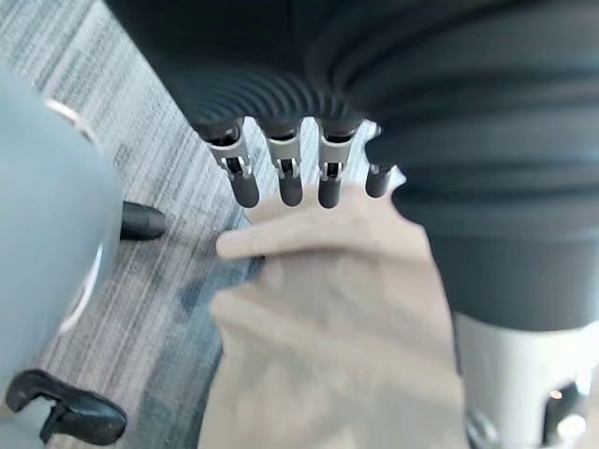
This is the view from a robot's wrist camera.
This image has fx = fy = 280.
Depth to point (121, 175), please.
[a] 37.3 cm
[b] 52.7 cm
b
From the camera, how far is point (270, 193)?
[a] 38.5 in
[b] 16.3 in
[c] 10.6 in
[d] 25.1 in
d
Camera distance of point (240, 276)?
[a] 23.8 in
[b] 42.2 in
a
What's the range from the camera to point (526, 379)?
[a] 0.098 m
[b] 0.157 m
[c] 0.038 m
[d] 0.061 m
d
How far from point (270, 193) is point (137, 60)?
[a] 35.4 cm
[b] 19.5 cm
a
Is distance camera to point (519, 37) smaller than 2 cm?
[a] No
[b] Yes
a
